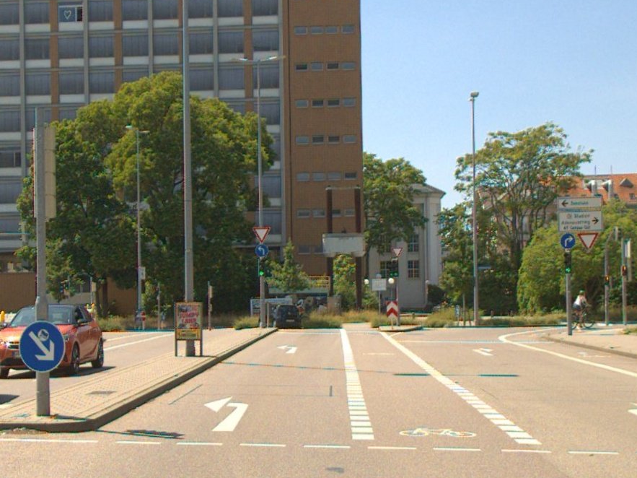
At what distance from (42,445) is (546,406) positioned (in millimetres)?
8251

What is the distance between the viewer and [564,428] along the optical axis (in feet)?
47.3

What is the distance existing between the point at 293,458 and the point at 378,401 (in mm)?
6420

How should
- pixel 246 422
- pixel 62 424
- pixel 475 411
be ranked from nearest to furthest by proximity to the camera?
pixel 62 424 → pixel 246 422 → pixel 475 411

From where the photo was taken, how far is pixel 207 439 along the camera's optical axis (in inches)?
503

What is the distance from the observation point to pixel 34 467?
10.5 meters

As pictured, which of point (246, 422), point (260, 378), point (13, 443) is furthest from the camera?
point (260, 378)

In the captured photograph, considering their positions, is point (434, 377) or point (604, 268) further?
point (604, 268)

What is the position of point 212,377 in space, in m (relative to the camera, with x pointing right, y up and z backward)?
(-2.08, -2.59, -22.71)

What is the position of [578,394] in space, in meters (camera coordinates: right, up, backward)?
(4.24, -2.44, -19.46)

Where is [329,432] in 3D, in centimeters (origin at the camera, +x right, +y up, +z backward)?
(13, -217, -1369)

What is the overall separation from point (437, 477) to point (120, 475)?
2794 mm

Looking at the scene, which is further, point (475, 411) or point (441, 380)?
point (441, 380)

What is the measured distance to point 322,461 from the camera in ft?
36.5

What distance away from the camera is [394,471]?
1064cm

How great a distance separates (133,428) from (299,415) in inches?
105

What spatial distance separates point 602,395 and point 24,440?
34.3 feet

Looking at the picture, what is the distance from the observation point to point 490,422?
14879mm

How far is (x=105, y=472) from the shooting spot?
10.4 metres

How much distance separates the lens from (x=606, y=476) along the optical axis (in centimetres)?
1062

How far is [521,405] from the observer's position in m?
17.4

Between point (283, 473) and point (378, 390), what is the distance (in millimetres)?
9451
